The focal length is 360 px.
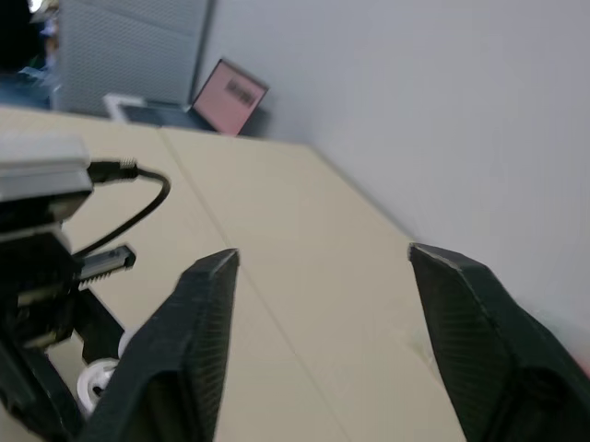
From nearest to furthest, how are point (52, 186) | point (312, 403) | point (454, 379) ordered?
1. point (454, 379)
2. point (52, 186)
3. point (312, 403)

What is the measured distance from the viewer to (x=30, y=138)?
0.135 m

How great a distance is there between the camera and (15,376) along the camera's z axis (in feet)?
0.449

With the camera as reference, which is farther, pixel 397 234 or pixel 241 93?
pixel 241 93

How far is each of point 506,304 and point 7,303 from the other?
0.184 metres

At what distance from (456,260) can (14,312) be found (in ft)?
0.593

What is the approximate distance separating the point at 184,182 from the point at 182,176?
1.8 centimetres

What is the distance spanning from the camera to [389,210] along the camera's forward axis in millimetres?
746

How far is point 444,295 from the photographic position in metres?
0.080

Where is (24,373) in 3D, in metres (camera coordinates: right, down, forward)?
(-0.106, 0.059, 0.138)

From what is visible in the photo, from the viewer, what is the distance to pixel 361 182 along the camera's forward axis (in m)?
0.793

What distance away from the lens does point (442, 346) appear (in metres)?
0.082

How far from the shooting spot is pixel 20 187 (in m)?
0.128

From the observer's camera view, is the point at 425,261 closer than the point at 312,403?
Yes

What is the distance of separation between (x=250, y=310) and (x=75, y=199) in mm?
266

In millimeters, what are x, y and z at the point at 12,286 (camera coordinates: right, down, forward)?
(-122, 28, 153)

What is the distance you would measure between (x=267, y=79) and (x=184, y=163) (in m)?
0.502

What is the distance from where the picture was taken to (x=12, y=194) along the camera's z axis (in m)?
0.126

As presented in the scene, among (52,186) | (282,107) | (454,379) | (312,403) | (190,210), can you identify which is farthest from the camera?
(282,107)

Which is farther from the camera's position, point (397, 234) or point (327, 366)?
point (397, 234)

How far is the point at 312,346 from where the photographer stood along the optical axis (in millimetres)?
382

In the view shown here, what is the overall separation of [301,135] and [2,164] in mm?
818

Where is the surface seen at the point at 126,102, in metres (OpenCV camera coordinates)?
(-0.477, -0.336, 1.002)
